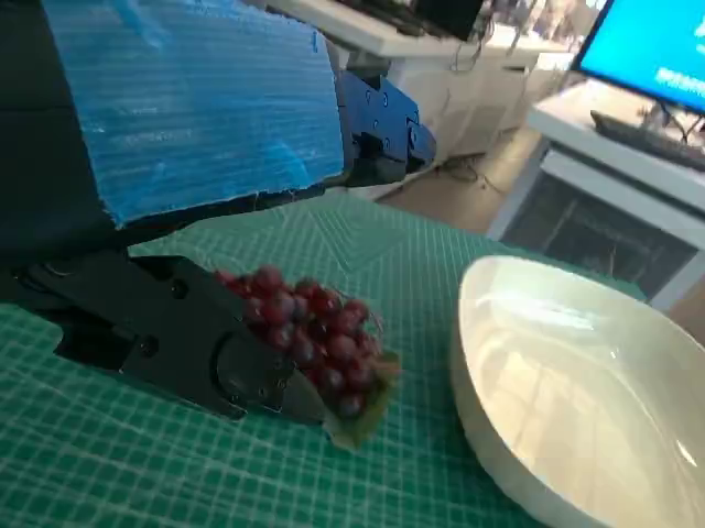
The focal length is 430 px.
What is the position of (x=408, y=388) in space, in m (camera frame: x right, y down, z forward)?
(0.039, 0.084, 0.297)

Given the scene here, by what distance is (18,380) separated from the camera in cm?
21.9

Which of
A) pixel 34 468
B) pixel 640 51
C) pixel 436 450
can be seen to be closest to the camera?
pixel 34 468

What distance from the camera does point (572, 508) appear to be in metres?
0.214

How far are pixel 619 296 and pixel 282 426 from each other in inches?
12.65

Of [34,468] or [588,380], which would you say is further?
[588,380]

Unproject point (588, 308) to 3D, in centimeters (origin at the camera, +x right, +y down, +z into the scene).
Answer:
(21.8, 3.8, 39.4)

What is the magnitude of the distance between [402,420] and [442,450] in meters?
0.030

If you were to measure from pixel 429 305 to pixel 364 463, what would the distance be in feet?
0.557

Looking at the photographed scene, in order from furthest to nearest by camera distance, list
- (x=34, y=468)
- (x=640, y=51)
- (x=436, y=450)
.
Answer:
(x=640, y=51), (x=436, y=450), (x=34, y=468)

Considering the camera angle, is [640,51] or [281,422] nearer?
[281,422]

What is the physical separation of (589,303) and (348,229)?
238 mm

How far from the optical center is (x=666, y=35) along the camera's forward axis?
3.473 ft

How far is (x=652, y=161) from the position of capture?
1138 mm

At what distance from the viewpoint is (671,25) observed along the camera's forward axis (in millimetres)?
1044

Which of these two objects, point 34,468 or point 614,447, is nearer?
point 34,468

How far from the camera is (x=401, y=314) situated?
36.0 cm

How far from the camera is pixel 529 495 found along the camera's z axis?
0.764 feet

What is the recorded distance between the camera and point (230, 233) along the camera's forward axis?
377 millimetres

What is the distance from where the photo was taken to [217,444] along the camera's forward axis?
226 millimetres

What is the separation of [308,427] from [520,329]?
22.4 centimetres

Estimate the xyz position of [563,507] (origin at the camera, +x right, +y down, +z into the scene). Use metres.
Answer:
(0.108, 0.123, 0.218)

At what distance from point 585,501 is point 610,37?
123.2cm
